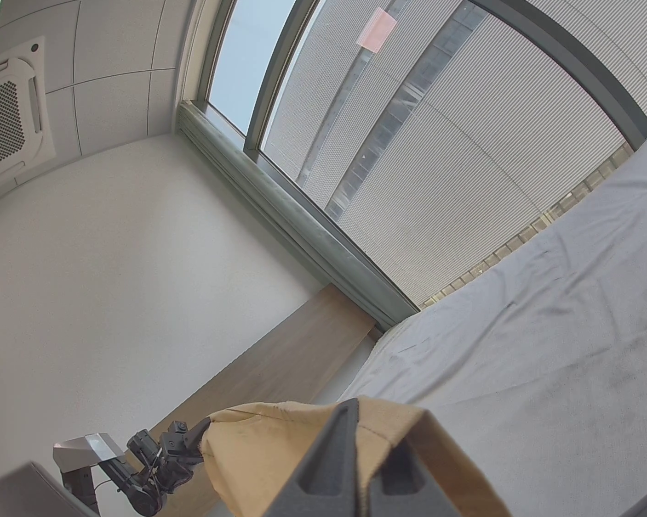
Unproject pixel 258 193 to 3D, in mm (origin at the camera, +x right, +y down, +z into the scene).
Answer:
(-433, -429, 1558)

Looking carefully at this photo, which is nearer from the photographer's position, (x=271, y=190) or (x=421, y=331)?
(x=421, y=331)

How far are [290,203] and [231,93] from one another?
1.196 m

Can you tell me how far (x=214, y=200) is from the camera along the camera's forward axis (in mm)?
1688

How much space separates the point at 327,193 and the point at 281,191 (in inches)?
11.30

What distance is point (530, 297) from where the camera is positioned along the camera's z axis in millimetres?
448

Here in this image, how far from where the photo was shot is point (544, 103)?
0.590 m

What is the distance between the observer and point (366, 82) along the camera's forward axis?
1048mm

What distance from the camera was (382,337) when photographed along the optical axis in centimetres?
133.8

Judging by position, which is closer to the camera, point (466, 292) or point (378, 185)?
point (466, 292)

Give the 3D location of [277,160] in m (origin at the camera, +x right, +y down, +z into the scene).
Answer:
(-0.343, -0.706, 1.682)

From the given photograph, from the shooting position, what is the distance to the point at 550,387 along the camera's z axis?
226mm

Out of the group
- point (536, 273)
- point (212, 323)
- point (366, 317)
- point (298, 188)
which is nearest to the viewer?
point (536, 273)

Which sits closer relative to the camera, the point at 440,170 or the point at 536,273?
the point at 536,273

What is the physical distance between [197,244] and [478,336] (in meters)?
1.531

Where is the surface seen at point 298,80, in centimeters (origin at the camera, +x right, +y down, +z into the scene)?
(-18.3, -109.0, 128.9)

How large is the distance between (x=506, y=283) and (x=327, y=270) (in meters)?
1.012

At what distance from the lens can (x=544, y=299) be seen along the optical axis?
0.394 m

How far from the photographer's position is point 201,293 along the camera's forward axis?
4.116 ft

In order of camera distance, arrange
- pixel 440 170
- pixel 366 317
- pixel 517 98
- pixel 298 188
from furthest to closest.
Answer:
pixel 298 188, pixel 366 317, pixel 440 170, pixel 517 98

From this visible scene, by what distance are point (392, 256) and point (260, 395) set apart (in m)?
1.017

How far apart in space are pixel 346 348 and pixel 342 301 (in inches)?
12.14

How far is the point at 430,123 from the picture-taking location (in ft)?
3.083
